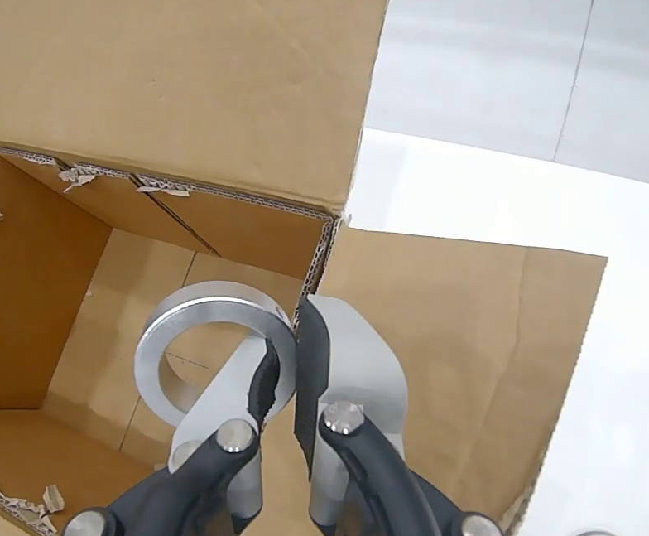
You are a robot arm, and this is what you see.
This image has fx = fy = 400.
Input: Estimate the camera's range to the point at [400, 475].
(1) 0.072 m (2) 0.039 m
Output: (1) 0.072 m
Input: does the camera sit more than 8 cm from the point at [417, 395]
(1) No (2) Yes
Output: (2) Yes
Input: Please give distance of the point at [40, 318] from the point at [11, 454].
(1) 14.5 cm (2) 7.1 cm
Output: (1) 14.5 cm
